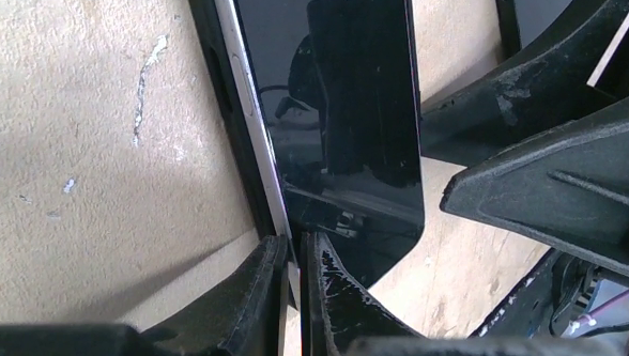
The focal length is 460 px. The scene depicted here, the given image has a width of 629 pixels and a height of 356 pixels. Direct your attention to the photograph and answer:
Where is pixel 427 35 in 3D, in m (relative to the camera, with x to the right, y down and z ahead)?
(0.048, -0.061, 0.194)

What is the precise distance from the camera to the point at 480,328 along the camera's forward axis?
1.088ft

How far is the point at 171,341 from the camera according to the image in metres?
0.068

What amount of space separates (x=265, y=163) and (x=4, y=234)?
0.231ft

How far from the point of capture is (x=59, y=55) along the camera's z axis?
0.347ft

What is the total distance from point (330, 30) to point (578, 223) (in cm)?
11.0

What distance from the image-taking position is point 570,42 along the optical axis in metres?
0.186

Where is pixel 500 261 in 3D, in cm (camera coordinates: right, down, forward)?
(13.0, 5.8, 32.2)

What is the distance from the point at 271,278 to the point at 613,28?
178mm

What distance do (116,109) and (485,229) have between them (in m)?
0.240

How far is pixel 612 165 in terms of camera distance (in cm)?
15.1

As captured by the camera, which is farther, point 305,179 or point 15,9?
point 305,179

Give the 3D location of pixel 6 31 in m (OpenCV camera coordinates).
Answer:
(-0.066, -0.032, 0.098)

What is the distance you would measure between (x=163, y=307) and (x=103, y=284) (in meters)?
0.022

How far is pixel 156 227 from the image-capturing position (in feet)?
0.445

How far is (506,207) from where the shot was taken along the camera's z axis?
6.08 inches

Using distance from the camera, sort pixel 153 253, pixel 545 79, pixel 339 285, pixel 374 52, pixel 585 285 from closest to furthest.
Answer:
pixel 339 285 → pixel 153 253 → pixel 374 52 → pixel 545 79 → pixel 585 285

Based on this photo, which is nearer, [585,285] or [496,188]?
[496,188]

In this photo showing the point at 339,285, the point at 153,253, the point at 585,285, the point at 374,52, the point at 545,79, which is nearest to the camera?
the point at 339,285

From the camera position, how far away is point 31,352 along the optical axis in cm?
3.3

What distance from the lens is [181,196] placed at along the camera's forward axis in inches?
5.43

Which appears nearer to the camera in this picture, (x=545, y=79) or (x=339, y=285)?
(x=339, y=285)

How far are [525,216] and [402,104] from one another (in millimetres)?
60
